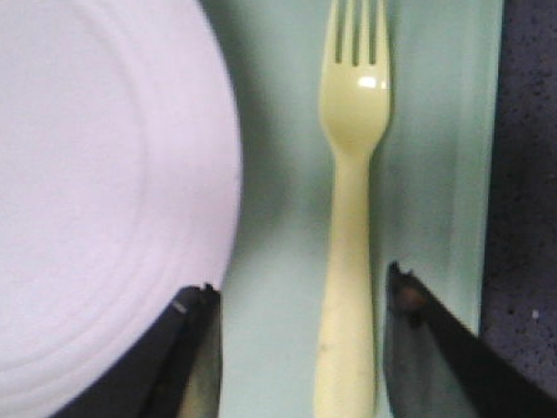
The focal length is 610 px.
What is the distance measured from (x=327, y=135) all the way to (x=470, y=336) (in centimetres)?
14.6

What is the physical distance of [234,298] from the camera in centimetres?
23.8

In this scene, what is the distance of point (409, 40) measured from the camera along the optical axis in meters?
0.226

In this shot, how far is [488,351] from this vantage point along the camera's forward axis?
0.088 m

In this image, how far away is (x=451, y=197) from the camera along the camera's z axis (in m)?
0.231

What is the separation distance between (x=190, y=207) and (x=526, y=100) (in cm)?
13.2

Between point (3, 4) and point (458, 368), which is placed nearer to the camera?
point (458, 368)

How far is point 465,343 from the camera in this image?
8.9cm

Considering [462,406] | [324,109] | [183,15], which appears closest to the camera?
[462,406]

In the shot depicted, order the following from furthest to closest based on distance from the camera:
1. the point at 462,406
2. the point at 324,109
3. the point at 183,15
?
the point at 324,109 → the point at 183,15 → the point at 462,406

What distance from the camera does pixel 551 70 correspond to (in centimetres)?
22.7

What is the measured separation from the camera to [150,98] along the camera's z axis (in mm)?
229

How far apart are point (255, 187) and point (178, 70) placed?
52 millimetres

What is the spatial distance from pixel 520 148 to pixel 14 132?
0.190 m

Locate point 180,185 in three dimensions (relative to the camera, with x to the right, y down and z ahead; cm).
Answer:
(-3.7, -0.9, 23.3)

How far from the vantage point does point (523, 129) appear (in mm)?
230

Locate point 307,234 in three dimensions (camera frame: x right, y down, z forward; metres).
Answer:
(0.011, 0.010, 0.235)

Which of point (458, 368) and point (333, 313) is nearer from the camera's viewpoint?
point (458, 368)

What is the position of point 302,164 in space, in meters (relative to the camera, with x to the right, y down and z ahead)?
(0.009, -0.017, 0.233)

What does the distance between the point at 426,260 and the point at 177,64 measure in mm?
118

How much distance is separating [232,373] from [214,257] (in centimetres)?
5.1

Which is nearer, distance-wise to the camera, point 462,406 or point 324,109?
point 462,406

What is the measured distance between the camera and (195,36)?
207 mm
